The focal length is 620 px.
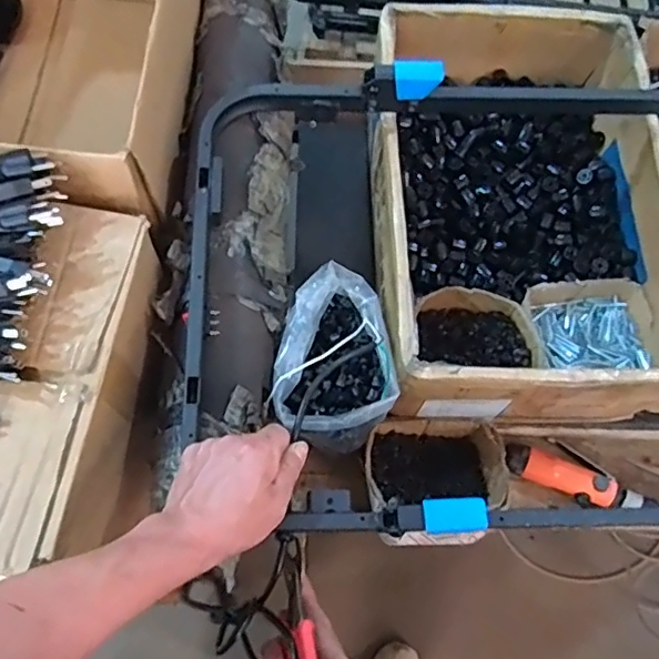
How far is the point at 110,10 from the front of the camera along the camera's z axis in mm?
1045

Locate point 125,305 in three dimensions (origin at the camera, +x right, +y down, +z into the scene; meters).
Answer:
(-0.197, -0.023, 0.605)

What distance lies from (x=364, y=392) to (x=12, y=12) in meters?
0.83

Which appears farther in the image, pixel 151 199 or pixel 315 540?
pixel 315 540

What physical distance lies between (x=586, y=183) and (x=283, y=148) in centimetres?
44.2

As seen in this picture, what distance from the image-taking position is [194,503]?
49.9 centimetres

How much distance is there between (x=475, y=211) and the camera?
2.910 ft

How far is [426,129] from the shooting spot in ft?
2.98

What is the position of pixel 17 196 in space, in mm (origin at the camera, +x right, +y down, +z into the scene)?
(-287, -122, 575)

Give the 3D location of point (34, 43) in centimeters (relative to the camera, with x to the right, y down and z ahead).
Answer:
(-47.8, -46.3, 102.1)

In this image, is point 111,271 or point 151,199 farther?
point 151,199

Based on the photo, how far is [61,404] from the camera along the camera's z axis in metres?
0.56

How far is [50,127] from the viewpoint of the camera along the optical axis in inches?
38.00

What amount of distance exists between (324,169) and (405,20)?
0.805ft

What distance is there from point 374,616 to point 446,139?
37.78 inches

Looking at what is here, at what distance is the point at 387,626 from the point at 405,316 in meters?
0.89

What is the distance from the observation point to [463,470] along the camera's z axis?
79.8 centimetres

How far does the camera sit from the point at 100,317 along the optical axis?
59.1cm

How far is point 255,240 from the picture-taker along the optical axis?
69.6 centimetres

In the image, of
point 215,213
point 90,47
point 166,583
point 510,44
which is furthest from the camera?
point 90,47

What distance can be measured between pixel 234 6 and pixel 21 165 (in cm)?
39.6

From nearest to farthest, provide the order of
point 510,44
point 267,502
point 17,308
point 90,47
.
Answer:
point 267,502 < point 17,308 < point 510,44 < point 90,47
